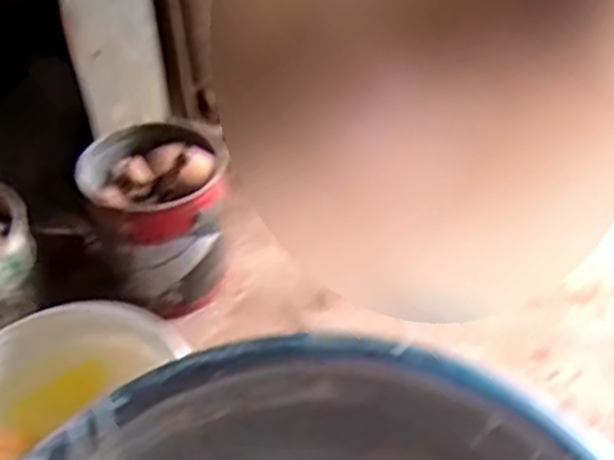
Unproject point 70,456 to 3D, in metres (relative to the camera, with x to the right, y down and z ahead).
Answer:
(-0.190, 0.182, 0.646)

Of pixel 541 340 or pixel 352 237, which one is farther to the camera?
pixel 352 237

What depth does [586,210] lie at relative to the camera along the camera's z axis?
1749mm

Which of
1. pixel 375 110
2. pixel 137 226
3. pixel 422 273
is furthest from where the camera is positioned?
pixel 375 110

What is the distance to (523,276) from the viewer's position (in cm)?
174.2

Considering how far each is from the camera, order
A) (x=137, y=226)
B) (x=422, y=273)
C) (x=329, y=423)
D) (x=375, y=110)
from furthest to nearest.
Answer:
(x=375, y=110) → (x=422, y=273) → (x=137, y=226) → (x=329, y=423)

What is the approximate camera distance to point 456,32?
2190 mm

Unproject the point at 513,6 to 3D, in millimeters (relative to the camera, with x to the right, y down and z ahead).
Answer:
(564, -613, 2190)

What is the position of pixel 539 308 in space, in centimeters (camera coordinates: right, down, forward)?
(49.4, 16.6, 169.7)

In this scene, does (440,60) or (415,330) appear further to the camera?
(440,60)

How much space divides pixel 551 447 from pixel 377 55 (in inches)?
65.81

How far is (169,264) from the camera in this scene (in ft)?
5.435

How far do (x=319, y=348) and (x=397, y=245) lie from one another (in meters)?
1.190

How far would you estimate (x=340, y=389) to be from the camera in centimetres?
72.2

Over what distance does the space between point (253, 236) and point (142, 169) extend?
0.348 m

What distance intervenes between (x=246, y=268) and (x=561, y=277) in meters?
0.708

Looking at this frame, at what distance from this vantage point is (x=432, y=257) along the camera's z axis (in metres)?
1.830

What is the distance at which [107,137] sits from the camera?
5.539ft

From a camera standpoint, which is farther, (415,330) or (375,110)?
(375,110)

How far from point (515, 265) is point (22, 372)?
1.160 metres

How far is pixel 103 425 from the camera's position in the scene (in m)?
0.663

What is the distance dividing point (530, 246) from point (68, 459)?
133.4 centimetres

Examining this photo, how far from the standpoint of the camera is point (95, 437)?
0.656 m
